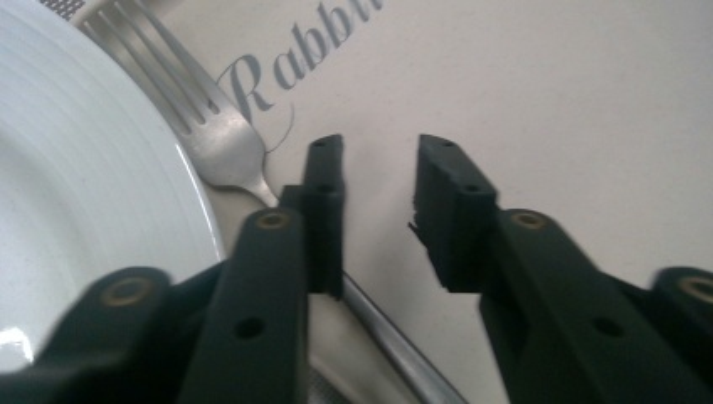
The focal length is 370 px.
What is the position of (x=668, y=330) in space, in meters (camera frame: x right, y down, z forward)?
(0.050, 0.021, 0.057)

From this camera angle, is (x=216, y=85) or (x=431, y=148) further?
(x=216, y=85)

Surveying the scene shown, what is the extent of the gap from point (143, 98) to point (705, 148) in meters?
0.221

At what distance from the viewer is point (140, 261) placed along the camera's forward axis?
90mm

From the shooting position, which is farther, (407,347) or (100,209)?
(407,347)

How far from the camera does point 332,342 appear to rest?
119 millimetres

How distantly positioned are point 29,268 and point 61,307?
0.015m

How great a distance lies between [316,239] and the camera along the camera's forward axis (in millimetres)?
82

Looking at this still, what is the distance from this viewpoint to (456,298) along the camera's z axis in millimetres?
132

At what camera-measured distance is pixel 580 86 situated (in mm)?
153

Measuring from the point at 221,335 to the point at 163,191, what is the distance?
0.179 feet

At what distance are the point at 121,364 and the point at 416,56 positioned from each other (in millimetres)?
135

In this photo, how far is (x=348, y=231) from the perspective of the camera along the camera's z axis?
5.06 inches

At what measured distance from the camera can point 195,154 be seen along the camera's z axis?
0.399 feet

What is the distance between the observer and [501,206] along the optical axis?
140 millimetres

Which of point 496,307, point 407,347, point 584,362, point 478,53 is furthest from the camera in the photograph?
point 478,53

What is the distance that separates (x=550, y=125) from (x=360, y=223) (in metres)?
0.089

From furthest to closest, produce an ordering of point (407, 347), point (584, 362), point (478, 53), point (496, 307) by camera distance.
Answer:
point (478, 53), point (407, 347), point (496, 307), point (584, 362)

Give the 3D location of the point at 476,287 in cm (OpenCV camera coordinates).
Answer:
(2.8, 1.9, 8.2)

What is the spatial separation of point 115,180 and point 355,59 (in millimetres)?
91

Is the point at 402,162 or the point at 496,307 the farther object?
the point at 402,162

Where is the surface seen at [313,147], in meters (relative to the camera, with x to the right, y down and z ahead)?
(-0.011, -0.015, 0.099)

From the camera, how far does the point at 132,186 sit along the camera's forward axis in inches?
3.57
